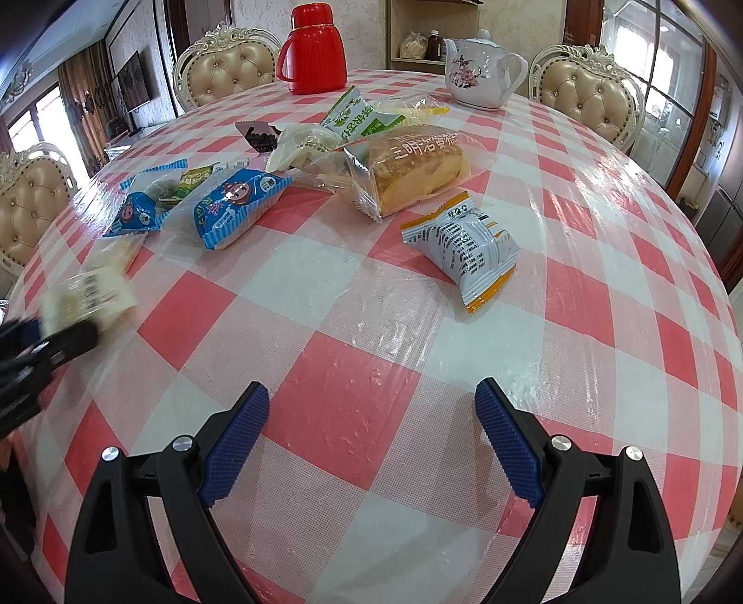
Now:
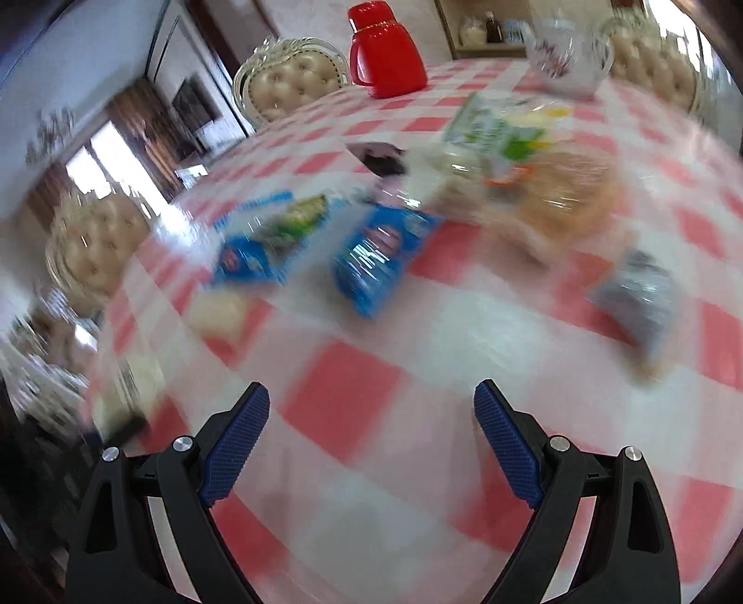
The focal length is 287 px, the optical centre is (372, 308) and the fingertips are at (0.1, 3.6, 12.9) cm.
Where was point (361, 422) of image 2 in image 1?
[191, 332]
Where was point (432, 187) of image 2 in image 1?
[288, 155]
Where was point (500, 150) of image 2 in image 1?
[359, 131]
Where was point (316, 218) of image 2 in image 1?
[199, 182]
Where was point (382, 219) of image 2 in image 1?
[240, 177]
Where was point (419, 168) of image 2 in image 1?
[285, 142]
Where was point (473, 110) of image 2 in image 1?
[350, 100]
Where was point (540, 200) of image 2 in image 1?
[371, 162]
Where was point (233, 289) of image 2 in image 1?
[125, 238]
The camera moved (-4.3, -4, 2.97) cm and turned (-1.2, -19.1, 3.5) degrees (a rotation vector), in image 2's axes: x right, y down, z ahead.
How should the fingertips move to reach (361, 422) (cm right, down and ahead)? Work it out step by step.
Same point in image 1: (191, 332)
Lens distortion: significant, but it mostly cancels in the depth
Without the rotation = (191, 332) rotated by (1.2, 19.1, -3.5) degrees = (306, 330)
Parallax in y = 330 - 422 = -92 px
Pixels from centre = 330 - 308 = 22 px
Depth = (focal length * move down - pixels from centre * move ahead) / parallax = (287 * (-4) - 22 * 2.97) / (-92) = (-1148 - 65.34) / (-92) = -1213.34 / (-92) = 13.2 cm
Right of the camera ~ -0.6 cm
Down from the camera ~ 5.6 cm
From the fingertips = (right, down, depth) - fingertips = (-0.6, 5.6, 13.2) - (0.1, 3.6, 12.9) = (-0.7, 2.0, 0.3) cm
Between the fingers? no
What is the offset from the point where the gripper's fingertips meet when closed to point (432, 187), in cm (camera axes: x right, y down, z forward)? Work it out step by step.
Same point in image 1: (288, 155)
Lens distortion: too large to triangulate
Depth ~ 17.0 cm
Right of the camera ~ 3.8 cm
Down from the camera ~ -7.8 cm
From the fingertips = (right, down, depth) - fingertips = (3.8, -7.8, 17.0) - (0.1, 3.6, 12.9) = (3.7, -11.4, 4.1) cm
Between the fingers? no
